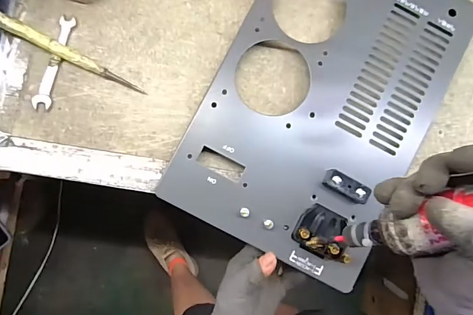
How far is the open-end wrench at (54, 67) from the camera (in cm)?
43.1
